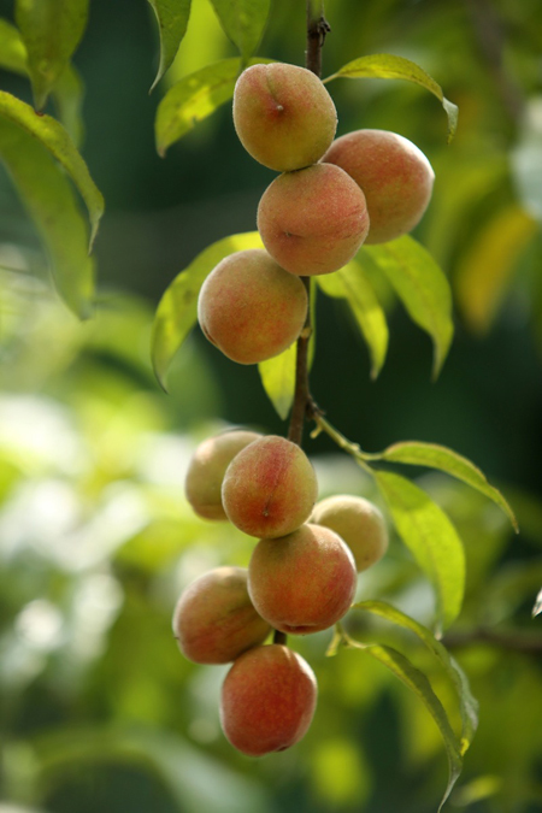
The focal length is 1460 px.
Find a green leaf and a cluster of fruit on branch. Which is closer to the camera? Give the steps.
Green leaf: at (428, 541), depth ≈ 80.7 cm
Cluster of fruit on branch: at (280, 467), depth ≈ 70.0 cm
Depths: 70.0 < 80.7
Answer: cluster of fruit on branch
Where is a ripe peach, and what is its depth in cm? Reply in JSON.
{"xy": [252, 307], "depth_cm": 70.4}
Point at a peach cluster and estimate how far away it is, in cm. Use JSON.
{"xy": [270, 579], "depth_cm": 70.2}
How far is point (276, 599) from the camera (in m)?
0.698
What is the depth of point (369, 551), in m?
0.787
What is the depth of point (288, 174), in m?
0.707
